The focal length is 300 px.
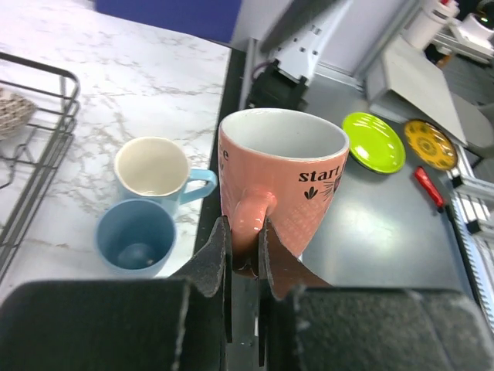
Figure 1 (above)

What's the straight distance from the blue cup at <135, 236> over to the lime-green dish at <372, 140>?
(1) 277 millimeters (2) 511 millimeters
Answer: (2) 511 millimeters
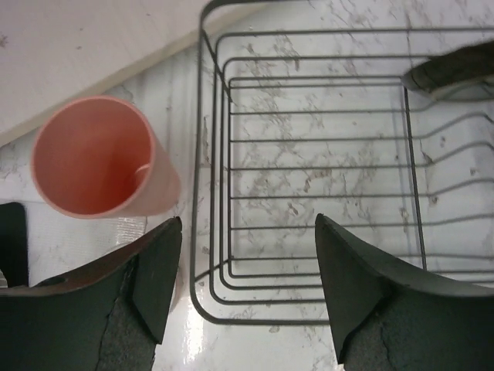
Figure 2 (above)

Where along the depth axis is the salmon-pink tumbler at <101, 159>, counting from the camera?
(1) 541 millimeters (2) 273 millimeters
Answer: (2) 273 millimeters
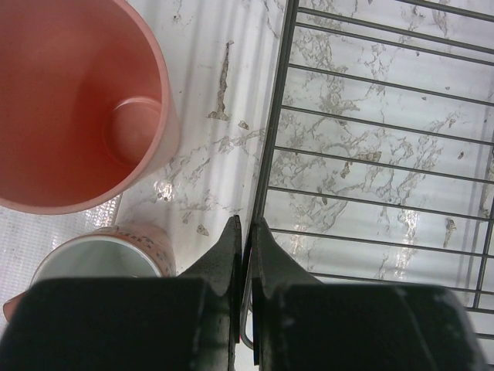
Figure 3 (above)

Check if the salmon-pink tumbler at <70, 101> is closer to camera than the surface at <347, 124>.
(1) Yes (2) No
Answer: (1) Yes
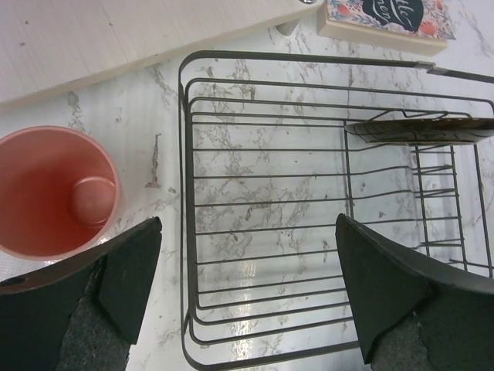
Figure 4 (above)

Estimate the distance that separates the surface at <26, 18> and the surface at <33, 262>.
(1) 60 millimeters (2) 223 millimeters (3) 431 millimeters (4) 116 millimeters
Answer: (2) 223 millimeters
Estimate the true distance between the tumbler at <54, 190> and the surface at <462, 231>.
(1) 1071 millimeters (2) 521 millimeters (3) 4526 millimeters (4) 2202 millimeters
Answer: (2) 521 millimeters
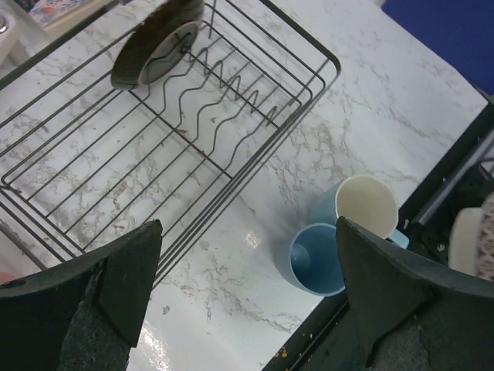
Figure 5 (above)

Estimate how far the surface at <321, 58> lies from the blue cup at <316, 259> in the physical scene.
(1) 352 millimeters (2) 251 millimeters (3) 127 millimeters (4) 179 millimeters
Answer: (1) 352 millimeters
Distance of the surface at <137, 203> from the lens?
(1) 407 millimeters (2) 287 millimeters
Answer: (1) 407 millimeters
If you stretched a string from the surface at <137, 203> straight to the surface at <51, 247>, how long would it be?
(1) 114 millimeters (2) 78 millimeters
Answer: (1) 114 millimeters
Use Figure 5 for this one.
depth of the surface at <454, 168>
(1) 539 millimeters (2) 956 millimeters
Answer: (1) 539 millimeters
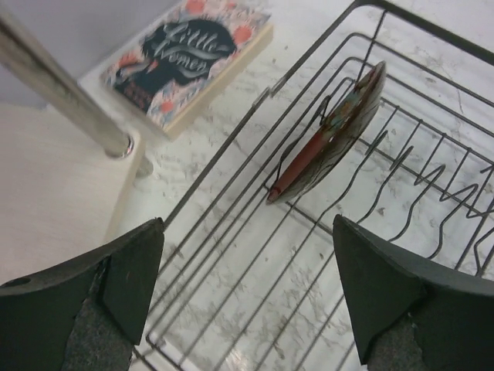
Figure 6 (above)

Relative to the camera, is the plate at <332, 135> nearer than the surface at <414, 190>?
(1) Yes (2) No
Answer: (1) Yes
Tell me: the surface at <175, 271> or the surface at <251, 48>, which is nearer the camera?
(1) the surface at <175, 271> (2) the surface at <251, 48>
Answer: (1) the surface at <175, 271>
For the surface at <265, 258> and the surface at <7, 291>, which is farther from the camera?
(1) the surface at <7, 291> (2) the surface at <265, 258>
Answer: (2) the surface at <265, 258>
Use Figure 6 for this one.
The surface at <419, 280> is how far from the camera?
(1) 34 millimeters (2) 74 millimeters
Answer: (2) 74 millimeters
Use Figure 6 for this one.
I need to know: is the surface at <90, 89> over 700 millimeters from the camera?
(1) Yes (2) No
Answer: (2) No
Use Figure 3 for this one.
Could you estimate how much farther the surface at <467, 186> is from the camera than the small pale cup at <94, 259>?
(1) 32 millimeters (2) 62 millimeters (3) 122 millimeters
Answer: (2) 62 millimeters
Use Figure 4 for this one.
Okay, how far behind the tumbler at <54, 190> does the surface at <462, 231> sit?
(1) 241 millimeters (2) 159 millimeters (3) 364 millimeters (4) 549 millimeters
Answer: (2) 159 millimeters
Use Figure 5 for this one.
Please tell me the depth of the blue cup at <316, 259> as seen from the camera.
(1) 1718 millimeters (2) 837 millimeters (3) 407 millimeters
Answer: (3) 407 millimeters
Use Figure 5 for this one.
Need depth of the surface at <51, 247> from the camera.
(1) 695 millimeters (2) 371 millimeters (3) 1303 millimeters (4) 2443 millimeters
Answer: (2) 371 millimeters
